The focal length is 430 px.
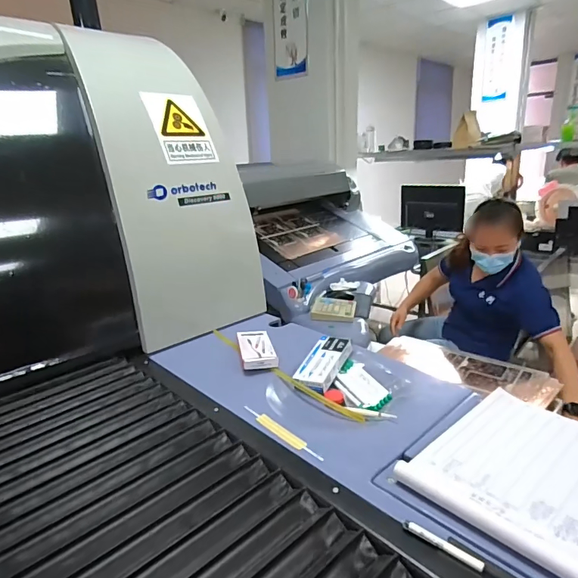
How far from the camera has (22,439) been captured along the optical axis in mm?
722

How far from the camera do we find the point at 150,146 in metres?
1.009

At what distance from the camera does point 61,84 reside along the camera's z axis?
3.333 ft

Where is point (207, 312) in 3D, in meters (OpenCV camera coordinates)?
(-0.205, 0.060, 1.085)

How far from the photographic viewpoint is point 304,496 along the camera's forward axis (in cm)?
56.7

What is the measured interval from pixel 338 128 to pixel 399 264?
1.017 metres

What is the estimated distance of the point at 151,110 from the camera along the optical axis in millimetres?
1040

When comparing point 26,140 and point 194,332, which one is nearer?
point 26,140

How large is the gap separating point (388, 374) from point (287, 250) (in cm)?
122.9

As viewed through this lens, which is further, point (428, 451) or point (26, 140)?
point (26, 140)

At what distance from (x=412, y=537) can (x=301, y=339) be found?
1.805 ft

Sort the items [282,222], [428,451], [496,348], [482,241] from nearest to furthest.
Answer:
[428,451] → [482,241] → [496,348] → [282,222]

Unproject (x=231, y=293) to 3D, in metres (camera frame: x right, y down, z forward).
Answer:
(-0.151, 0.013, 1.120)

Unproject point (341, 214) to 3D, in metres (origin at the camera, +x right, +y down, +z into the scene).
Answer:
(0.317, -0.450, 2.593)

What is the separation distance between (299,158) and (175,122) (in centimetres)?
184.8

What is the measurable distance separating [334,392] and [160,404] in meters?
0.324

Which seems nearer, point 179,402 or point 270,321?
point 179,402

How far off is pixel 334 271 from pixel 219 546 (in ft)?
4.892

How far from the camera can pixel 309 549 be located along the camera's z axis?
1.610 ft

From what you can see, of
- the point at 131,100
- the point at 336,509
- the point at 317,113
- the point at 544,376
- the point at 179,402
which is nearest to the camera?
the point at 336,509

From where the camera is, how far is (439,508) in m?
0.525

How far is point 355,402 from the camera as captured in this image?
780 mm

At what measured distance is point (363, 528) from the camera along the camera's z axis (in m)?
0.510
